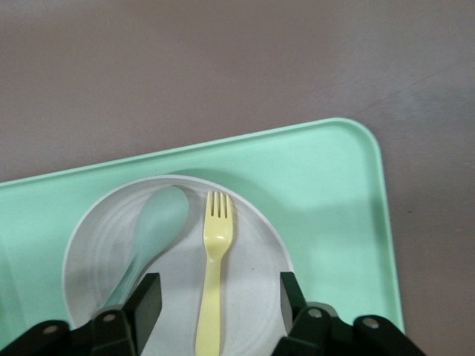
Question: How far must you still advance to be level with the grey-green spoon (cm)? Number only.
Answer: 6.8

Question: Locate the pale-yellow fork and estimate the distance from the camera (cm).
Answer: <216, 259>, 24.5 cm

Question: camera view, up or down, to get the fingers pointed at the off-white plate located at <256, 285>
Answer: down

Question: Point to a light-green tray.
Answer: <326, 193>

